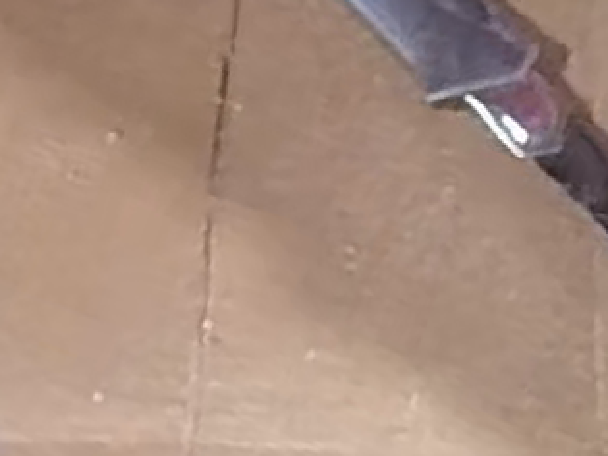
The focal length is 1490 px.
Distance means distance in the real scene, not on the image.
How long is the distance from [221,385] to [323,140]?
7.4 centimetres

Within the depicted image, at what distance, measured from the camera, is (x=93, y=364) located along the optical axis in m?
0.391

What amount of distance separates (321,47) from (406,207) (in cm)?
5.5

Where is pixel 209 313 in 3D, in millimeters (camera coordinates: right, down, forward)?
(-24, 22, 393)

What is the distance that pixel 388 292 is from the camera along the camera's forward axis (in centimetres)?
39.3

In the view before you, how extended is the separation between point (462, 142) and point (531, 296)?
0.156 ft

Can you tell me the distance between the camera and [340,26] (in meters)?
0.423

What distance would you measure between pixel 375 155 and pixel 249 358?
0.215 ft

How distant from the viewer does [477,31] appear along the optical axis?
0.402 meters

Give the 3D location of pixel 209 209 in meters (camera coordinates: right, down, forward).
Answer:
(-0.025, -0.005, 0.404)

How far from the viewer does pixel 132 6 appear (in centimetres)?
43.0

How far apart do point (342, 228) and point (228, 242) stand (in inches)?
1.20

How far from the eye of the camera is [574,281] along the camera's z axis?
39.0 cm

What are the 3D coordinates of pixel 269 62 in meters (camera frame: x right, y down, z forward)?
(-0.010, -0.047, 0.421)

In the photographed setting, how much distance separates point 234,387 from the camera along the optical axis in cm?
38.6

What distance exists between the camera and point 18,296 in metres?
0.400

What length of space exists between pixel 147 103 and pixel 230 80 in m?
0.024

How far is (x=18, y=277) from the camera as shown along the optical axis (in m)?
0.402
